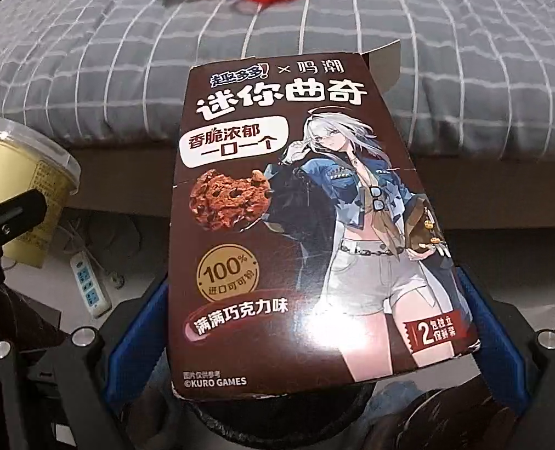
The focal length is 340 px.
> Could you estimate how far the bin at x=268, y=417 is from the camera in mm?
roughly 385 mm
> Estimate the distance between the camera and the surface at x=328, y=209. I need it in mm.
roughly 107 mm
> Tell me whether the surface at x=105, y=21 is closer to the camera than the surface at x=462, y=283. Write 1 for yes and 0 for no.
0
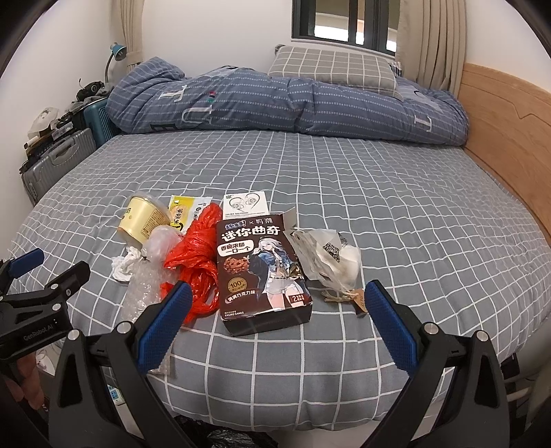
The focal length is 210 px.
> Could you estimate how far the brown cookie box at x=261, y=265 is from the camera in mm?
roughly 229 mm
> Estimate the distance between the camera and the folded blue quilt at x=275, y=100. I need it in mm.
roughly 686 mm
> Tell me whether the surface at x=216, y=106 is closer to the camera than the surface at x=200, y=210. Write 1 for yes and 0 for no.
0
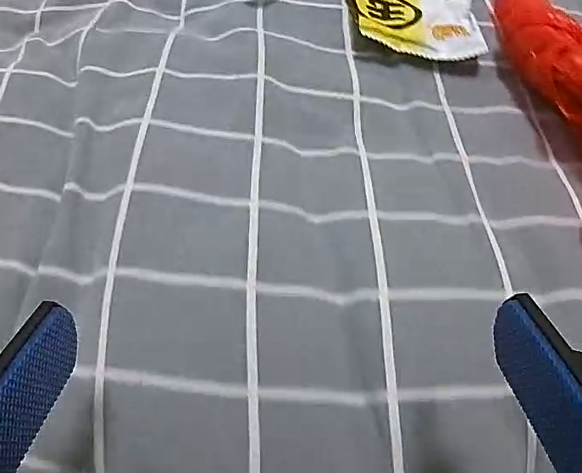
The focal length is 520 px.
> Could you estimate how far the grey checked bed sheet at x=203, y=161 is from the camera in mm?
roughly 209 mm
> Estimate the distance between the camera and the surface at x=549, y=336. I need it in mm.
roughly 96 mm
> Tell me whether the surface at x=535, y=381 is closer to the camera than the surface at x=369, y=185. Write 1 for yes and 0 for no.
1
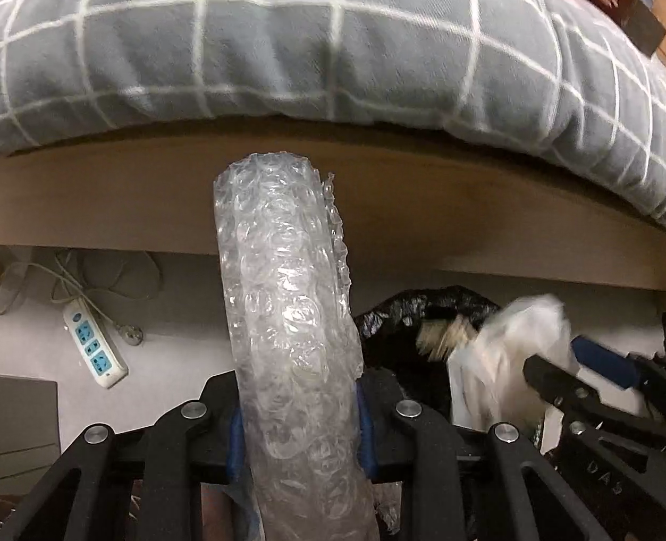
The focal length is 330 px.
> Could you estimate how far the black bin liner at x=409, y=317 is from the camera in mm?
roughly 300 mm
> Estimate the distance between the camera and the white power strip at x=95, y=349. I need it in mm.
roughly 437 mm
> Tell me whether the surface at x=130, y=177 is closer to the camera than the surface at x=171, y=37. Write 1 for yes and 0 for no.
0
